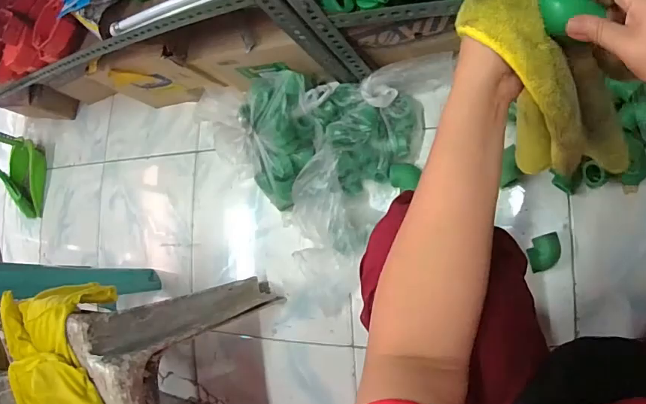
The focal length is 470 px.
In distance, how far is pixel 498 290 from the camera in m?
0.412

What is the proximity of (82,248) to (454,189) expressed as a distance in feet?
4.226

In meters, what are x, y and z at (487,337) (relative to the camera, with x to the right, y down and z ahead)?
(0.143, 0.128, 0.394)

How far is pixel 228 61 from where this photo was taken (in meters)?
0.891

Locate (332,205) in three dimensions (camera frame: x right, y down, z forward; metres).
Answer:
(0.017, 0.005, 0.840)

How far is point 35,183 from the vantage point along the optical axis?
1398 millimetres

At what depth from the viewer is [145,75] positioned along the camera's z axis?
0.962 metres

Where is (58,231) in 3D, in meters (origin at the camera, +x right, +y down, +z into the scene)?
(-0.911, 0.125, 1.379)

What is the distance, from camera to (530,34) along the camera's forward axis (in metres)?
0.287

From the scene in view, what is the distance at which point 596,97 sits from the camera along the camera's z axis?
41.0 cm

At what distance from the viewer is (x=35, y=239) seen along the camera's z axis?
1417mm

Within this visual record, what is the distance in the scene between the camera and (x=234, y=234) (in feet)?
3.429

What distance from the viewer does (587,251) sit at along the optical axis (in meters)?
0.696
